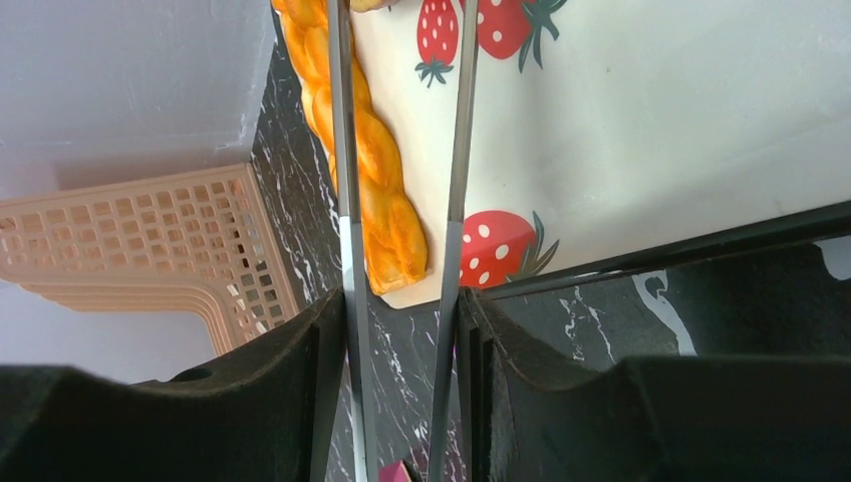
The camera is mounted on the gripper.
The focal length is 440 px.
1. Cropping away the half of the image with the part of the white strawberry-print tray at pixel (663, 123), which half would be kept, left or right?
left
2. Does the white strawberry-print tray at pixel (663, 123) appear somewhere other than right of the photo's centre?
no
